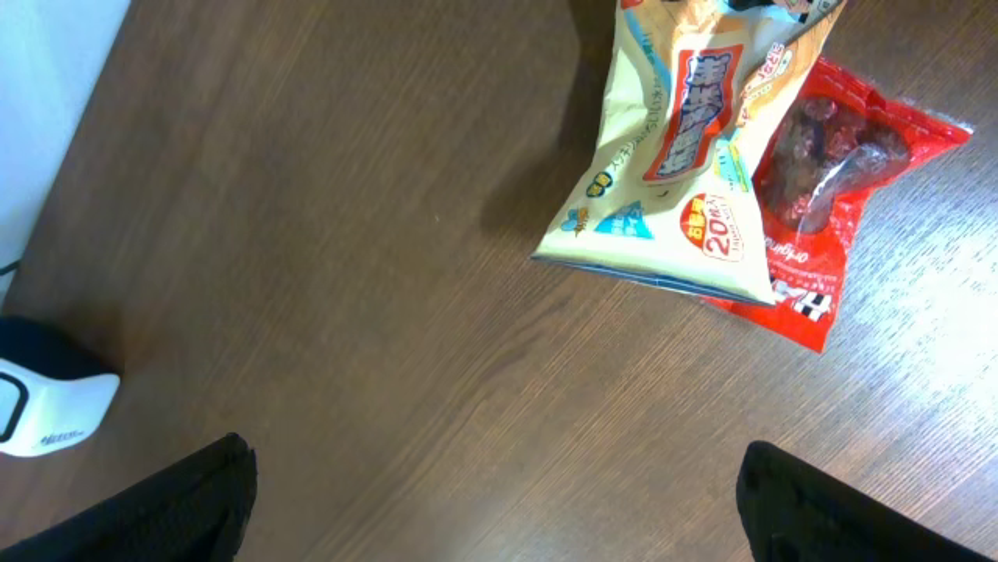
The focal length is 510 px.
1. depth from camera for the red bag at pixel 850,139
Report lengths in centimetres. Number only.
28.2
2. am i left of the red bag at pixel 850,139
yes
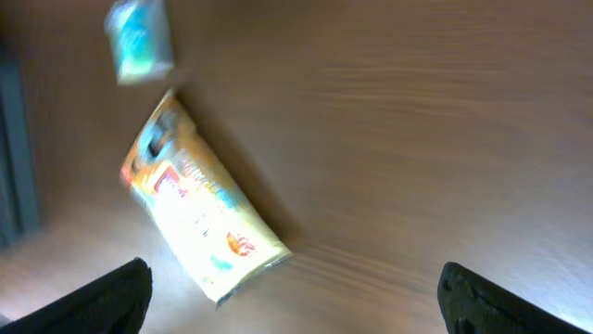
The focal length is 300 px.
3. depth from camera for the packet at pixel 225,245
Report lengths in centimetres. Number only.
31.9
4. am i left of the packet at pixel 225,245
no
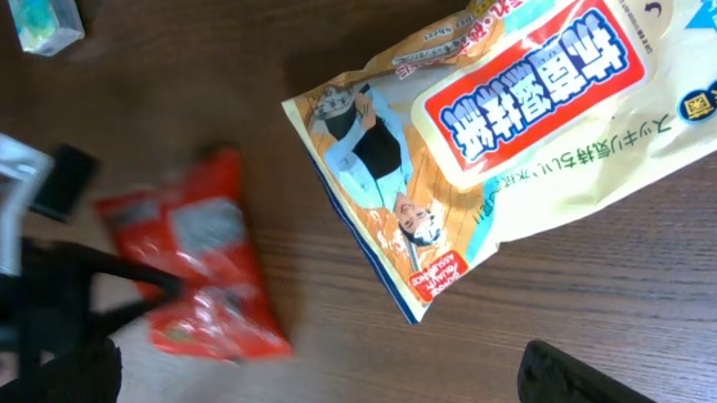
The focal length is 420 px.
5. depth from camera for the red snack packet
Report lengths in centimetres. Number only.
28.8
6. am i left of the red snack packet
no
